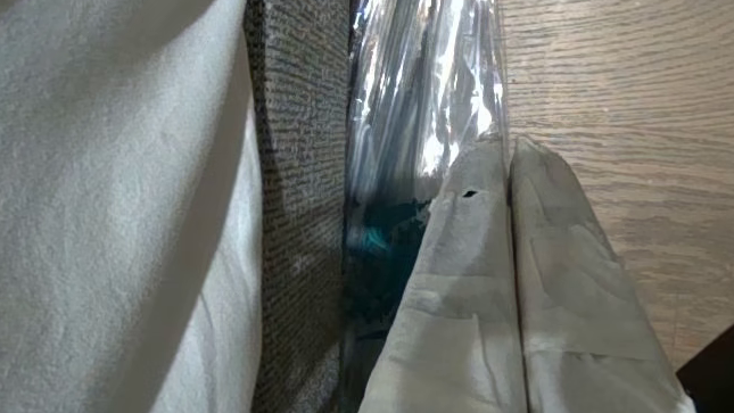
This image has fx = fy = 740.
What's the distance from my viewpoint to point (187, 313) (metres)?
Roughly 0.21 metres.
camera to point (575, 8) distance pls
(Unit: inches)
About 22 inches from the camera.
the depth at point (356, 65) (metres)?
Roughly 0.52 metres.
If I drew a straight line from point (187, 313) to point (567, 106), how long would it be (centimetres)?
It comes to 42 centimetres.
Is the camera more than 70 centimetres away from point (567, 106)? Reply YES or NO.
NO
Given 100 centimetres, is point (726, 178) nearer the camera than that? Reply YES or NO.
YES
